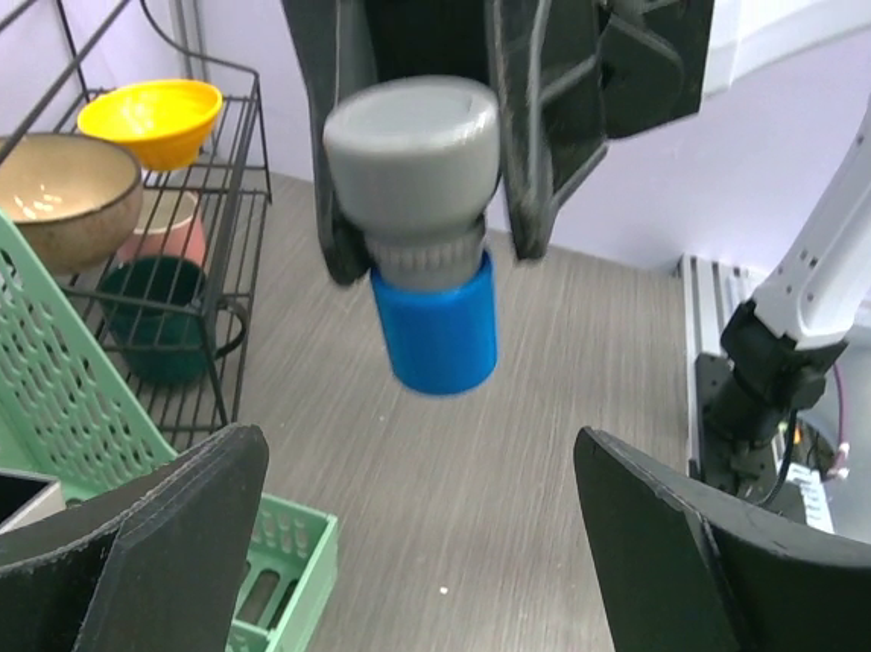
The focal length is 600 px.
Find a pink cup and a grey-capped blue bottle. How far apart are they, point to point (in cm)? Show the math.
Pink cup: at (175, 228), depth ≈ 53.8 cm
Grey-capped blue bottle: at (433, 329), depth ≈ 12.7 cm
Offset across the image ≈ 26.1 cm
Depth offset = 53.8 − 12.7 = 41.1 cm
Distance = √(offset across the image² + depth offset²) = √(26.1² + 41.1²) = 48.7 cm
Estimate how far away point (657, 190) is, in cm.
77.9
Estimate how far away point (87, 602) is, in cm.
7.1
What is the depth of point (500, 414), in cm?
58.0
